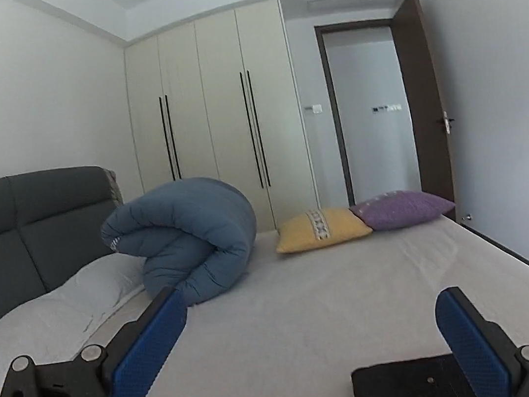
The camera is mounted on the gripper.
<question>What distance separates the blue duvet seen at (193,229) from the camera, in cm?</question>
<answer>96.8</answer>
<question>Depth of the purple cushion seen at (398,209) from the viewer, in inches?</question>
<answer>50.2</answer>
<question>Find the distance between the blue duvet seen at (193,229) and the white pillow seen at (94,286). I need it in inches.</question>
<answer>24.0</answer>
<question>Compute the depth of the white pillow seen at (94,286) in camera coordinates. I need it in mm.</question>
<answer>1026</answer>
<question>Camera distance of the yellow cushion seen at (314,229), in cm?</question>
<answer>129.9</answer>
